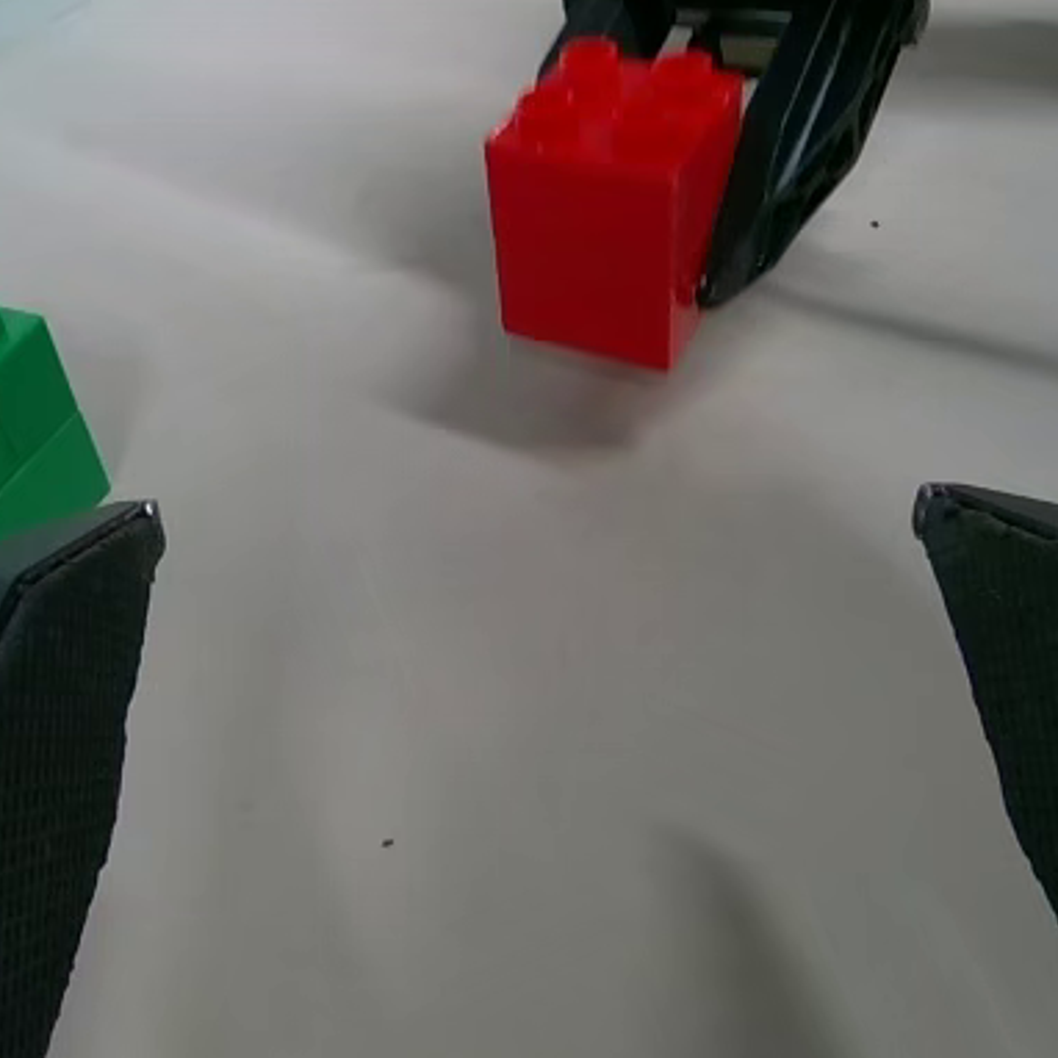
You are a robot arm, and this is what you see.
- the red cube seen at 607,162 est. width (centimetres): 3.5
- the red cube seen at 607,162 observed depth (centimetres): 15.1
